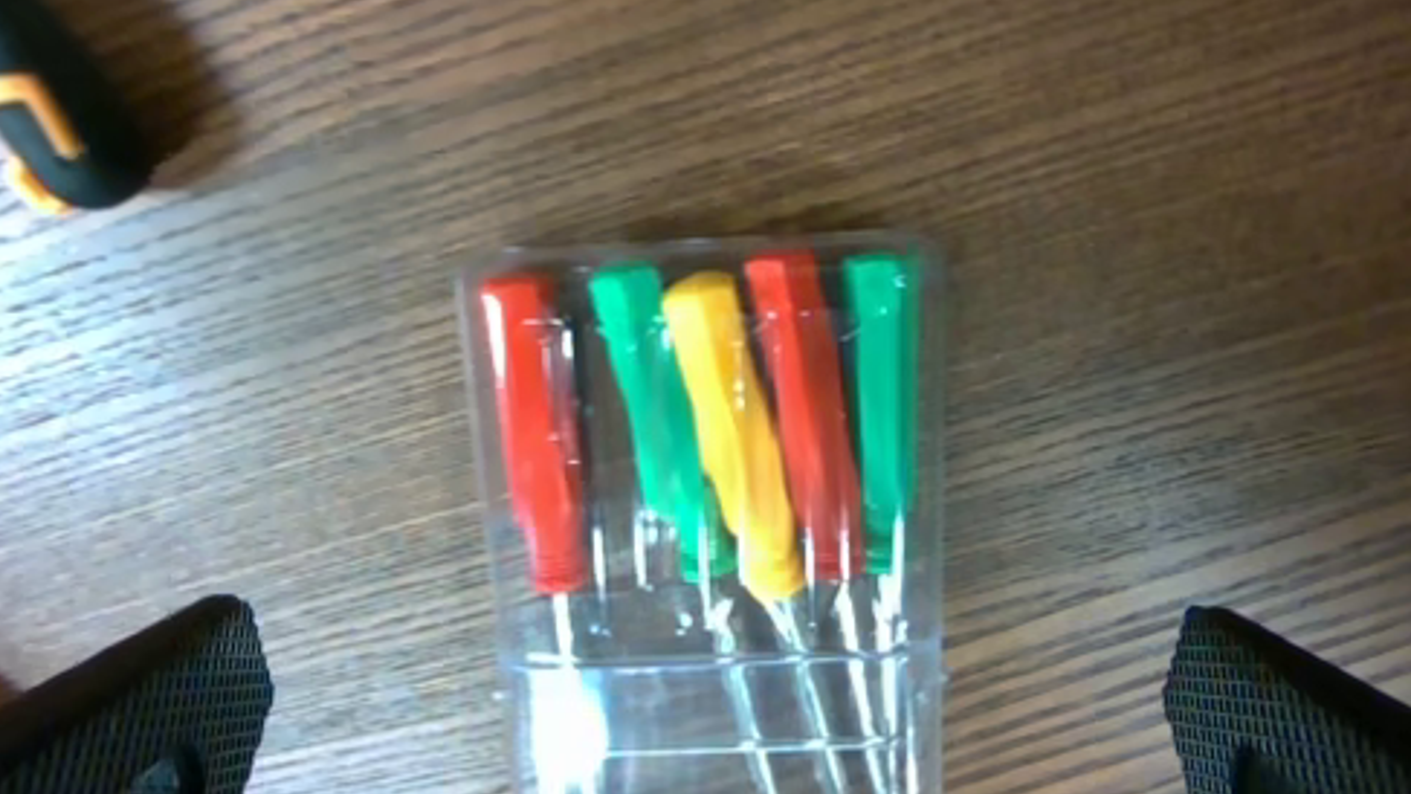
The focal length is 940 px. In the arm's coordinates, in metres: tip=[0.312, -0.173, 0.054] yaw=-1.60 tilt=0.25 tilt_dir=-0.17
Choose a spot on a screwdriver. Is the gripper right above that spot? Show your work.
Screwdriver: pixel (743, 462)
Going straight down, the gripper lands at: (706, 448)
Error right in the picture ≈ 0.006 m
Error up in the picture ≈ -0.003 m
Picture right, in the arm's axes = (cos(yaw), sin(yaw)) = (cos(-1.60), sin(-1.60)) = (-0.029, -1.000)
Picture up, in the arm's axes = (-sin(yaw), cos(yaw)) = (1.000, -0.029)
Move = error right × picture right + error up × picture up = 0.006 × (-0.029, -1.000) + (-0.003) × (1.000, -0.029) = (-0.003, -0.006) m
Goal = tip + move = (0.312, -0.173) + (-0.003, -0.006) = (0.309, -0.179) m
Length of the move = √((-0.003)² + (-0.006)²) = 0.007 m
Lined up (within 0.02 m)? 0.007 < 0.02, so yes
